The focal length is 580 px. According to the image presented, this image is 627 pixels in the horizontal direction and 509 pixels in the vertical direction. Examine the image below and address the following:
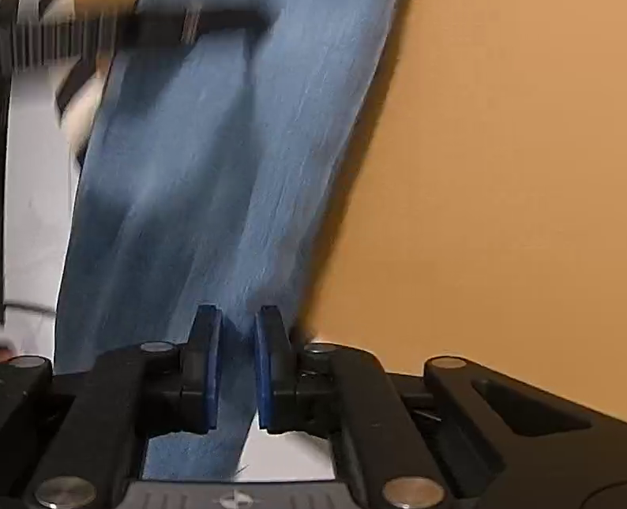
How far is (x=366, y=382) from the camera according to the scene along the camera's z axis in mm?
92

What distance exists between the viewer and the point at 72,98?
1.072ft

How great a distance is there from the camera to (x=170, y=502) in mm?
60

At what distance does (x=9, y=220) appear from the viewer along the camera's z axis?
1.528 m

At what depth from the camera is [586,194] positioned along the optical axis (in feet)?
0.672

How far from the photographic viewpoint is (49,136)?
1.505 meters

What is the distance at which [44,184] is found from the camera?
1473 mm

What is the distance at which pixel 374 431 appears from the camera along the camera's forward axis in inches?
2.98

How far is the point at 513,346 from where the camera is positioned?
0.693ft
